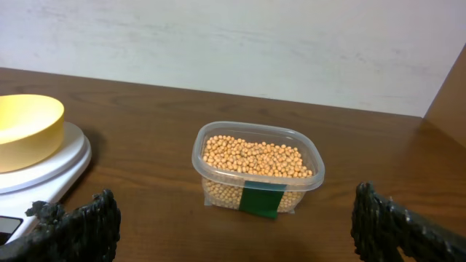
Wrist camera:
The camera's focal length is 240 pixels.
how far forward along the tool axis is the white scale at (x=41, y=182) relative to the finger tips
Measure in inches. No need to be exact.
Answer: Looks like 6 inches.
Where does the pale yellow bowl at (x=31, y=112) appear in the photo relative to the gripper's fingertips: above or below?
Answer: In the photo, the pale yellow bowl at (x=31, y=112) is above the gripper's fingertips.
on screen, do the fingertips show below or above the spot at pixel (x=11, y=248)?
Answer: The fingertips appear above the spot at pixel (x=11, y=248) in the photo.
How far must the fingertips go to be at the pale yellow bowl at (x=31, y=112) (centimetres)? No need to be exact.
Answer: The fingertips are 35 centimetres from the pale yellow bowl at (x=31, y=112).
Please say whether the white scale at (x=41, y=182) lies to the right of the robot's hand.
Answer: Nope
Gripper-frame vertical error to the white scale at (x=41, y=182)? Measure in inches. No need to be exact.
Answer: The up/down move of the end effector in its own frame that lines it up with the white scale at (x=41, y=182) is 4 inches down.
